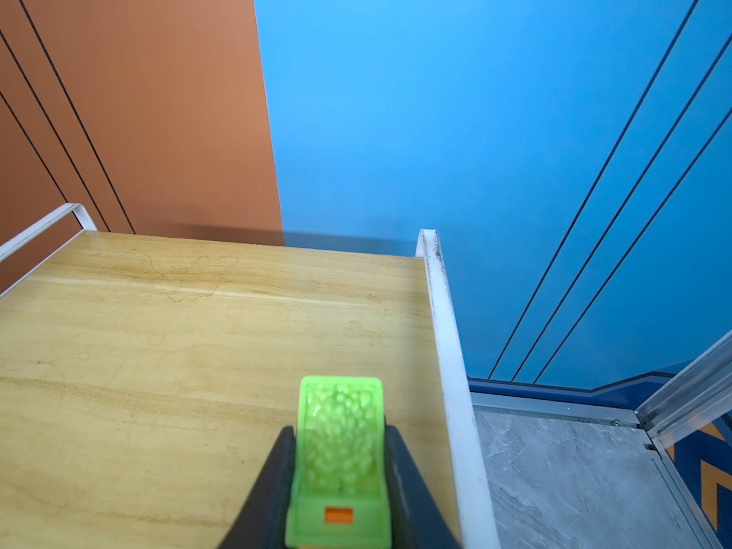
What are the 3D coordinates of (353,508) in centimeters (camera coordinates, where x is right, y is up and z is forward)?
(-0.3, -4.9, 7.0)

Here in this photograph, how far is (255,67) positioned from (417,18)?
0.139m

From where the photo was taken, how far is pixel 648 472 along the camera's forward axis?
0.480 meters

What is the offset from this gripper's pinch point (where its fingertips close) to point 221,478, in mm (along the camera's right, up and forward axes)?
(-53, -34, 34)

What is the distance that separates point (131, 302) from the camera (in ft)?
0.631

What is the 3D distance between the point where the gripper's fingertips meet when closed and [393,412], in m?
0.067

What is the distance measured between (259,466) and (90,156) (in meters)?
0.375

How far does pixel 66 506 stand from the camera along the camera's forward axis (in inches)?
4.61

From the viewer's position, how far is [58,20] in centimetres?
23.5

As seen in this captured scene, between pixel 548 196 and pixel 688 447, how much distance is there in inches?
18.23

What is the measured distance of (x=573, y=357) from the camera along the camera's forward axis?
0.497m

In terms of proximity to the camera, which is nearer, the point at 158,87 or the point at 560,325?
the point at 158,87

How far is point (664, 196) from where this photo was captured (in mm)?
329

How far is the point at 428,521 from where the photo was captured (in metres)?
0.058

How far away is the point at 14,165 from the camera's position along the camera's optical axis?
0.322m

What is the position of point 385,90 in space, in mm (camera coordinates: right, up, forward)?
(16, 152, 270)

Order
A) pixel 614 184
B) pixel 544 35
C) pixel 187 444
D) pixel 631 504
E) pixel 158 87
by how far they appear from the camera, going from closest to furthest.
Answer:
pixel 187 444 → pixel 544 35 → pixel 158 87 → pixel 614 184 → pixel 631 504

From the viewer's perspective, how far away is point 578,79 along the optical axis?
0.868 ft

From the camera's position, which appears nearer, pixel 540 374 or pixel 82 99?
pixel 82 99

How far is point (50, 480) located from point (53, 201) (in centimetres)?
38.6

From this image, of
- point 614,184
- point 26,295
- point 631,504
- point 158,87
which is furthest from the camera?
point 631,504

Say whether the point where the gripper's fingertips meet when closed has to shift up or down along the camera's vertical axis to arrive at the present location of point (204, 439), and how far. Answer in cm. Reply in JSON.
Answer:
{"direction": "down", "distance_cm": 2.4}

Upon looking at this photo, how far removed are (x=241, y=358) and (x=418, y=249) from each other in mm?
146

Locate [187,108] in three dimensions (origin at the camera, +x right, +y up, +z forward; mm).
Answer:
(-173, 151, 280)

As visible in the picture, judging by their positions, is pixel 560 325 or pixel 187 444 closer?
pixel 187 444

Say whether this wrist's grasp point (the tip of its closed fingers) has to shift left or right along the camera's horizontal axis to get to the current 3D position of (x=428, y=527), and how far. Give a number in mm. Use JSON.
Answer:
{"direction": "right", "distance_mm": 20}

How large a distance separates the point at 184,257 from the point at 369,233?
204 mm
